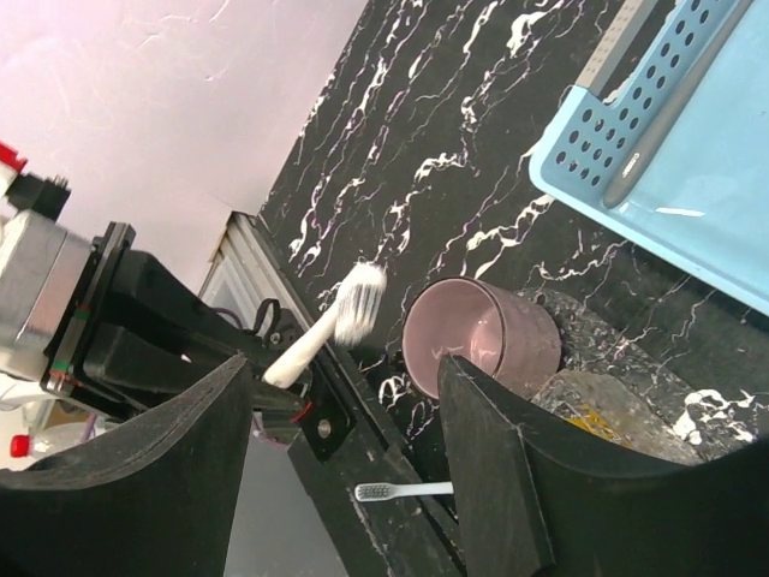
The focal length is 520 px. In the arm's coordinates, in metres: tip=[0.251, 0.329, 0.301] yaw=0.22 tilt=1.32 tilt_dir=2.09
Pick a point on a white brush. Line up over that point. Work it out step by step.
White brush: at (373, 492)
Where the gripper would land: (669, 409)
Gap right in the picture ≈ -0.124 m
Gap up in the picture ≈ -0.047 m
Picture right, in the arm's axes = (cos(yaw), sin(yaw)) = (cos(0.22), sin(0.22)) = (0.976, 0.218)
Picture up, in the arm's axes = (-sin(yaw), cos(yaw)) = (-0.218, 0.976)
Move = gap right × picture right + gap up × picture up = -0.124 × (0.976, 0.218) + (-0.047) × (-0.218, 0.976) = (-0.111, -0.073) m
Goal = tip + move = (0.251, 0.329) + (-0.111, -0.073) = (0.140, 0.256) m
Distance to move = √((-0.111)² + (-0.073)²) = 0.133 m
Lined up before moving (within 0.02 m)? 0.133 ≥ 0.02, so no
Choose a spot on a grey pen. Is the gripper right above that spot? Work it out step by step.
Grey pen: at (648, 143)
Where the gripper would land: (669, 409)
Gap right in the picture ≈ 0.022 m, after correcting for the viewing angle (in raw pixels, the point is left of the landing spot)
Gap up in the picture ≈ 0.180 m
Picture right, in the arm's axes = (cos(yaw), sin(yaw)) = (cos(0.22), sin(0.22)) = (0.976, 0.218)
Picture up, in the arm's axes = (-sin(yaw), cos(yaw)) = (-0.218, 0.976)
Move = gap right × picture right + gap up × picture up = 0.022 × (0.976, 0.218) + 0.180 × (-0.218, 0.976) = (-0.018, 0.180) m
Goal = tip + move = (0.251, 0.329) + (-0.018, 0.180) = (0.233, 0.509) m
Distance to move = √((-0.018)² + 0.180²) = 0.181 m
Lined up (within 0.02 m)? 0.181 ≥ 0.02, so no
